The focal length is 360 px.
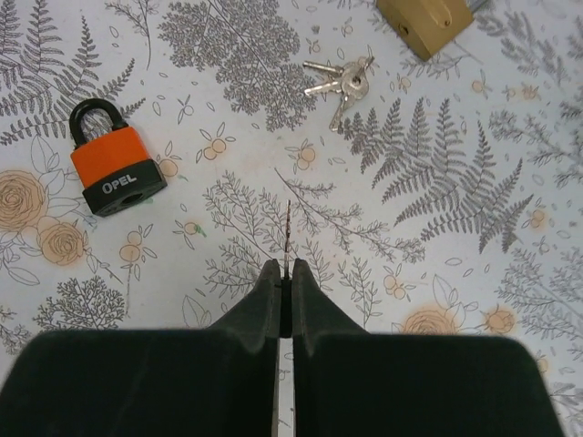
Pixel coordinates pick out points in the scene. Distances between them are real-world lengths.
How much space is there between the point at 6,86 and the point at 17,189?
6.8cm

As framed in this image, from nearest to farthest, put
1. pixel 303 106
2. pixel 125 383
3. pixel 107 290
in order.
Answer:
1. pixel 125 383
2. pixel 107 290
3. pixel 303 106

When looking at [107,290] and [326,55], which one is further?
[326,55]

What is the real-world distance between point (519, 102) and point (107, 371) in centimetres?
31.9

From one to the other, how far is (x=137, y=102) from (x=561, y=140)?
0.311 m

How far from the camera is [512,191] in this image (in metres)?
0.262

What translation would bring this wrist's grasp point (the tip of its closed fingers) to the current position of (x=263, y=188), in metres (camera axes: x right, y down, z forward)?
(-0.018, -0.042, 0.094)

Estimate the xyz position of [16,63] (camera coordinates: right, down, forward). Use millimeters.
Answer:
(-179, -104, 231)

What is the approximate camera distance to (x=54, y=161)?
0.230 m

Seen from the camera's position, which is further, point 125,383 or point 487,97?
point 487,97

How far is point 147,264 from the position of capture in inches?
9.14

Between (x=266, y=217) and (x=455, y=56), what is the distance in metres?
0.185

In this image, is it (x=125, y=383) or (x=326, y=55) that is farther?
(x=326, y=55)

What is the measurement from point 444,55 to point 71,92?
26.3 cm

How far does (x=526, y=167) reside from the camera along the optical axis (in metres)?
0.265

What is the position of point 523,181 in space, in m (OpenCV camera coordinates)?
(0.172, -0.030, 0.264)

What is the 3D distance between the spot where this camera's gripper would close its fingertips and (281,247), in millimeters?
93

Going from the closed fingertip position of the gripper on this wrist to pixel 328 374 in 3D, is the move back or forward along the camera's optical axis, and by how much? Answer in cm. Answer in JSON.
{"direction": "back", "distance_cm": 11.4}

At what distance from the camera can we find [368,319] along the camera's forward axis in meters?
0.245

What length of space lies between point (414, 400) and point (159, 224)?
8.91 inches

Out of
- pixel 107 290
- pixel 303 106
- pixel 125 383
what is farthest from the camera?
pixel 303 106

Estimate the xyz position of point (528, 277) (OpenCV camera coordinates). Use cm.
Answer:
(17.4, 4.0, 26.0)

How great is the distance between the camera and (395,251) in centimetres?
25.0

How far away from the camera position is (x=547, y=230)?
0.264 metres

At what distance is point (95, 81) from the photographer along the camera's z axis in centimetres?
23.5

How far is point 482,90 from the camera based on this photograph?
0.868 feet

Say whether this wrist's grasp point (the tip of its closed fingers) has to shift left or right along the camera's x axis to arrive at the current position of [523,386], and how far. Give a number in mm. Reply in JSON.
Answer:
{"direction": "right", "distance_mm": 22}
